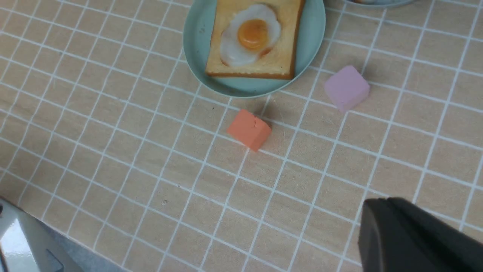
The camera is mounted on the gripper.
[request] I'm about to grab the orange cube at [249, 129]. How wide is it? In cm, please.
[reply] About 4.4 cm across.
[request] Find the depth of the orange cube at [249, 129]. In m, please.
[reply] Roughly 0.392 m.
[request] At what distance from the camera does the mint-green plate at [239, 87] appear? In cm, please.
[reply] 44.2 cm, roughly.
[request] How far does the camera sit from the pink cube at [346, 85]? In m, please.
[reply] Roughly 0.373 m.
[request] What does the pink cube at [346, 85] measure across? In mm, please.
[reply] I'd put it at 40 mm.
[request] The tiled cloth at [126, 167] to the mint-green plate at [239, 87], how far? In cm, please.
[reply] I'd say 18.6 cm.
